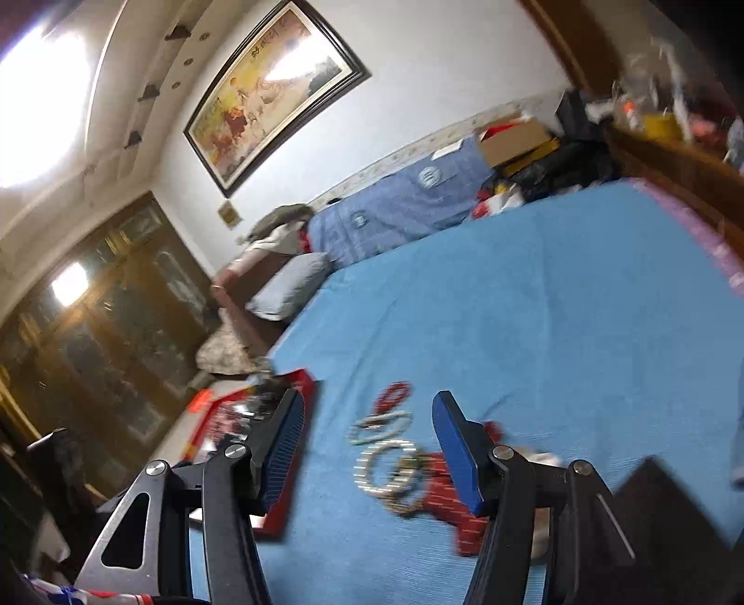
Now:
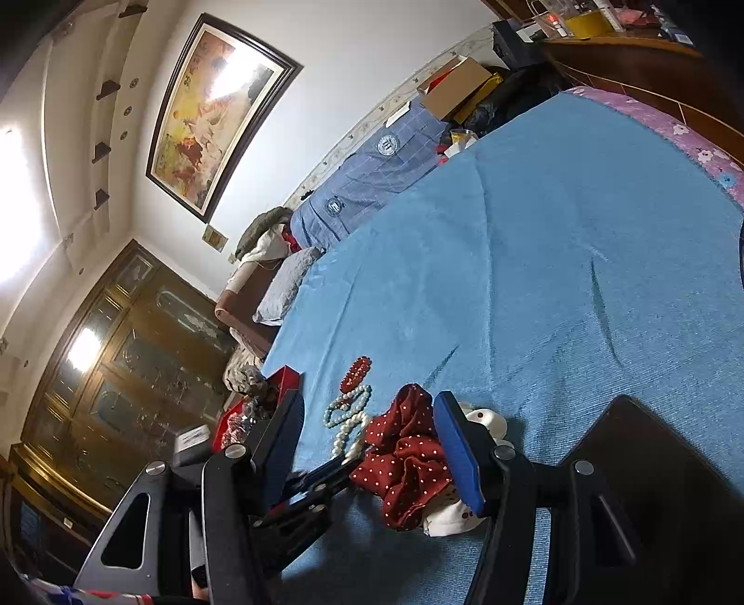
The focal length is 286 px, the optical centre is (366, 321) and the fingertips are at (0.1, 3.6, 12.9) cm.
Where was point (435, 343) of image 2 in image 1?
[488, 385]
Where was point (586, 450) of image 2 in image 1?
[620, 496]
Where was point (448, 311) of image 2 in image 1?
[502, 358]
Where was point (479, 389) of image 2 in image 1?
[530, 435]
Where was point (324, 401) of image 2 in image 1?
[349, 416]
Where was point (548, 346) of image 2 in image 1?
[594, 408]
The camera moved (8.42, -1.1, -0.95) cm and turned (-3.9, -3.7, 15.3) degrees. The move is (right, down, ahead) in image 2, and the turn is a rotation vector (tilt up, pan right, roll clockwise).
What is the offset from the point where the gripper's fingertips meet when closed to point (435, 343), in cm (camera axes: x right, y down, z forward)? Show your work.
Match in image 1: (488, 385)
Lens distortion: too large to triangulate
Depth ~ 26.9 cm
Right of the camera ~ 6.7 cm
Down from the camera ~ 2.1 cm
Offset = (right, down, depth) - fingertips = (6.7, 2.1, 26.9) - (0.1, 3.6, 12.9) = (6.6, -1.5, 14.0) cm
Between the fingers? no
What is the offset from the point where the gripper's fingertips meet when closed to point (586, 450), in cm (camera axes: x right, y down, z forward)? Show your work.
Match in image 1: (620, 496)
Lens distortion: too large to triangulate
Depth ~ 10.9 cm
Right of the camera ~ 11.9 cm
Down from the camera ~ 7.0 cm
Offset = (right, down, depth) - fingertips = (11.9, 7.0, 10.9) - (0.1, 3.6, 12.9) = (11.8, 3.4, -2.0) cm
Between the fingers? no
